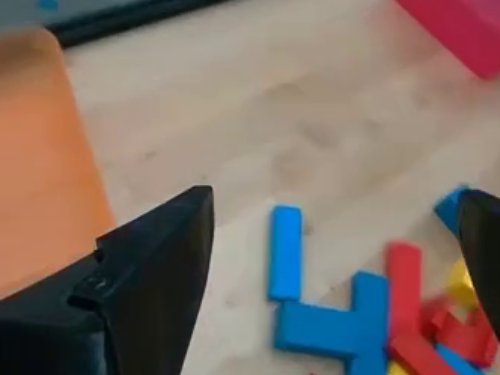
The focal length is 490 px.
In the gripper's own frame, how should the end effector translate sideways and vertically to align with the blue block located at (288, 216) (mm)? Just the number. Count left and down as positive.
[12, 152]
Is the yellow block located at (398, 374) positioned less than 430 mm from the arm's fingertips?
Yes
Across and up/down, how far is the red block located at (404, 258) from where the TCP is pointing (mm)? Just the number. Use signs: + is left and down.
[-88, 194]
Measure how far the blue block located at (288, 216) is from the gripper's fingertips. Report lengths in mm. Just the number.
304
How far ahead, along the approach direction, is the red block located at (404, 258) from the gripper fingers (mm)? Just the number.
263
